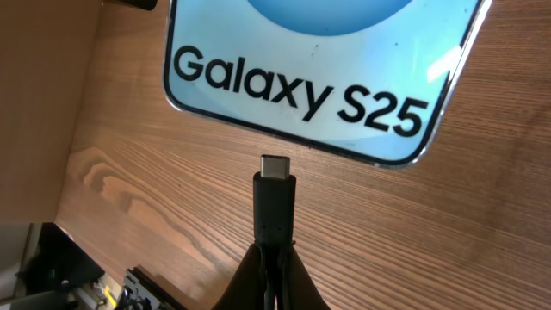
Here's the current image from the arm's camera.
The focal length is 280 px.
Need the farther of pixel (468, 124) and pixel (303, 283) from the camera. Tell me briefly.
That's pixel (468, 124).

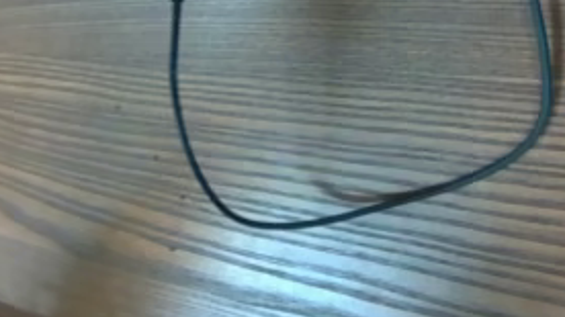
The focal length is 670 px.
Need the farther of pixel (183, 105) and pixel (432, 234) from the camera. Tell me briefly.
That's pixel (183, 105).

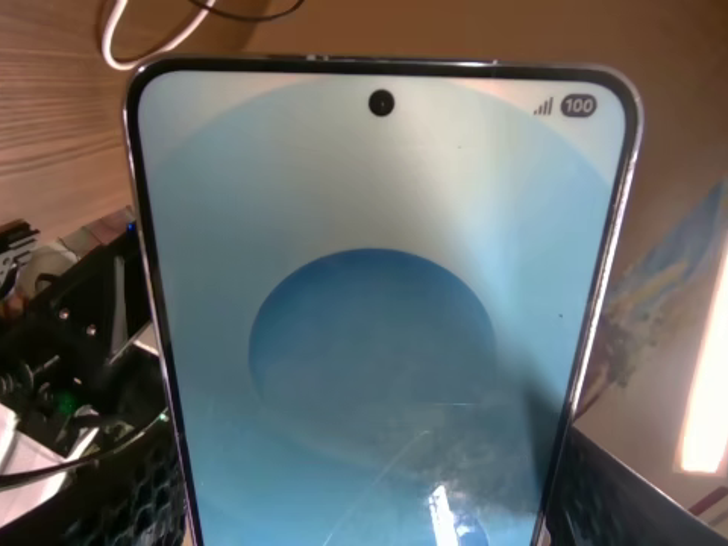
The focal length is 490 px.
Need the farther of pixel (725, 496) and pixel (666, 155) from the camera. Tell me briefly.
That's pixel (725, 496).

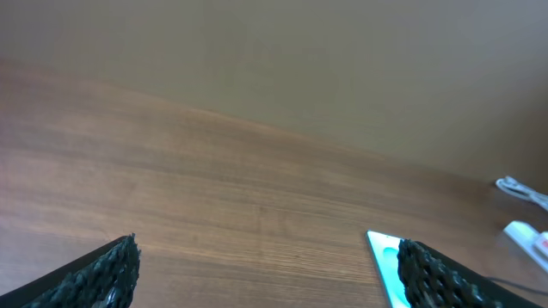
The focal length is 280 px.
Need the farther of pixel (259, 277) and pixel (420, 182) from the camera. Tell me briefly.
That's pixel (420, 182).

